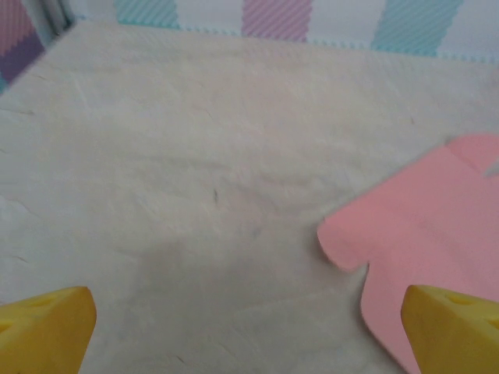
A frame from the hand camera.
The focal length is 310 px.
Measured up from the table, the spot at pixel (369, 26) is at 1.8 centimeters.
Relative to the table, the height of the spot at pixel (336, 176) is 0.0 centimeters.
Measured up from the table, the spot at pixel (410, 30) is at 1.9 centimeters.
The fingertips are 8.8 centimeters off the table.
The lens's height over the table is 18.2 centimeters.
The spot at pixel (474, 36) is 1.9 centimeters above the table.
